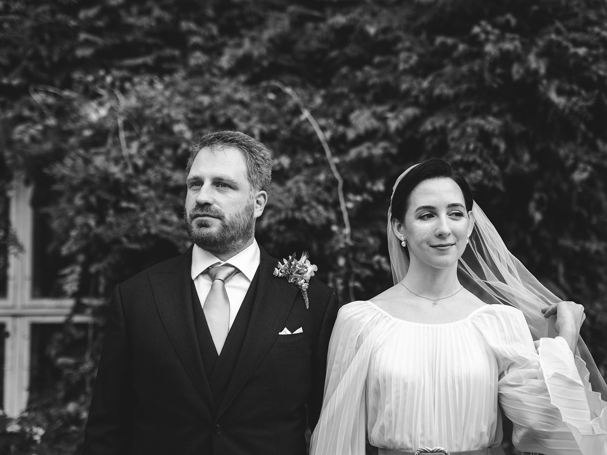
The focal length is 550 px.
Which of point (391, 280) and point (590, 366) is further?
point (391, 280)

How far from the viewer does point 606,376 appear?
3889mm

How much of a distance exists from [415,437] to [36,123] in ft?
12.7

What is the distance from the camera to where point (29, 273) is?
4.83 m

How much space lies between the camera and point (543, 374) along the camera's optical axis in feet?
7.12

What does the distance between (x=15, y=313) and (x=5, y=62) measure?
2.10m

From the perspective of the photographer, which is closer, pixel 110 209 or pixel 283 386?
pixel 283 386

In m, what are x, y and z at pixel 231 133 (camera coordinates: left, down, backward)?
(0.34, -0.45, -2.64)

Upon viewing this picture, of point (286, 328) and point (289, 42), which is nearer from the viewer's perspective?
point (286, 328)

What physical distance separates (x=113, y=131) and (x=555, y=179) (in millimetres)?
3358

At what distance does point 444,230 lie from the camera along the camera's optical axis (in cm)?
231

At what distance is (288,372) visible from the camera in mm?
2370

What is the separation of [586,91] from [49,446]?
14.6ft

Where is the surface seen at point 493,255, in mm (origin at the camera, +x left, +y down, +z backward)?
(-945, 139, -2709)

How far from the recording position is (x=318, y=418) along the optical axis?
257 cm

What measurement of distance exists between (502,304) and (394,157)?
6.41ft

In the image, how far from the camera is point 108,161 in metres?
4.13

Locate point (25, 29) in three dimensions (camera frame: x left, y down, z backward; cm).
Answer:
(226, -161, -455)

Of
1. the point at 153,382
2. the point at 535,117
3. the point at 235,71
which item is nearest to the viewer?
the point at 153,382

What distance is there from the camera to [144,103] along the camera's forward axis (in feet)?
14.2

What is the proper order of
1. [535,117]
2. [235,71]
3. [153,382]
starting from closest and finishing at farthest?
[153,382]
[535,117]
[235,71]

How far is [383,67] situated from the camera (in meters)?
4.52

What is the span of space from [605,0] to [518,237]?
6.02ft
